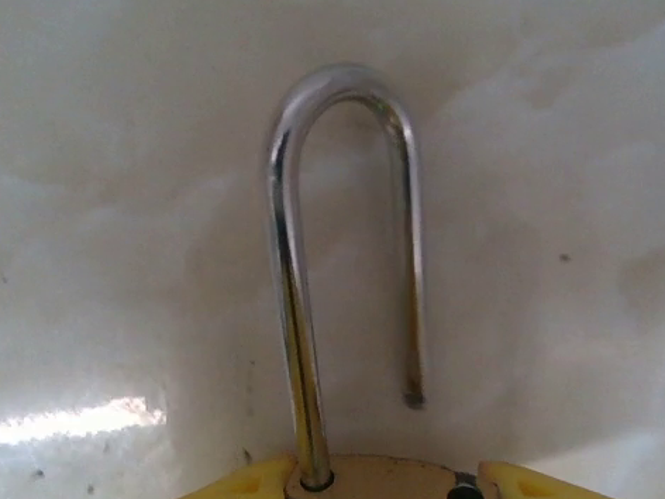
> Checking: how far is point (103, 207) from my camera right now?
~8 centimetres.
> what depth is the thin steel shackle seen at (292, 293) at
~8 centimetres.
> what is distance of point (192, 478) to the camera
~9 centimetres.
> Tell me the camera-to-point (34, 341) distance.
~8 centimetres.
